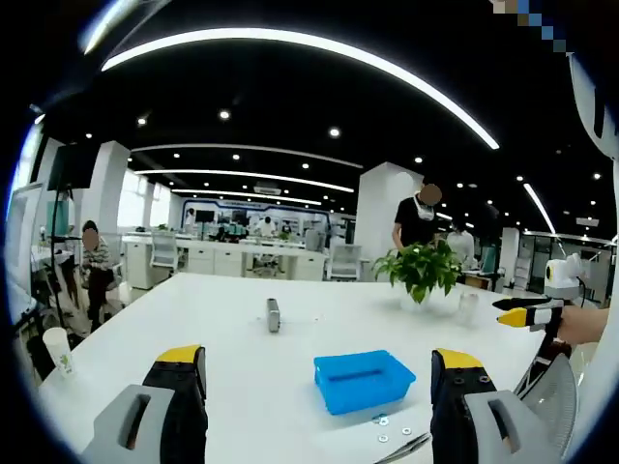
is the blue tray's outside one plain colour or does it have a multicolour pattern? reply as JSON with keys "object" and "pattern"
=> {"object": "blue tray", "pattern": "plain, one colour"}
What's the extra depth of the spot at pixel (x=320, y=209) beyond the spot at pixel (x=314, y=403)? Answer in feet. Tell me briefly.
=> It's 17.9 feet deeper.
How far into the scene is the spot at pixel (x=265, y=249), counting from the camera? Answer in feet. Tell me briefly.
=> Depth: 9.6 feet.
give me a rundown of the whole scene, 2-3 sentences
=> A white table fills the foreground, with a blue plastic tray, a small upright grey object, some metal rings and a leafy green plant on it, and two gripper fingers with yellow tips reaching in from the bottom edge. Behind it is a big open office or lab with white desks, chairs and a few people, one of them standing just behind the plant. The ceiling is black with long white strip lights and small spotlights.
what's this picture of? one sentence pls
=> A wide-angle gripper camera view of a white worktable with a few objects on it, in a large open office or lab with people in the background.
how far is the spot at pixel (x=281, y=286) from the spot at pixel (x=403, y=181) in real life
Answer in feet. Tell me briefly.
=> Around 10.0 feet.
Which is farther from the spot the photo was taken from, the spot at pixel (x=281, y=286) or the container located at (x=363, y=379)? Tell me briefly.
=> It would be the spot at pixel (x=281, y=286).
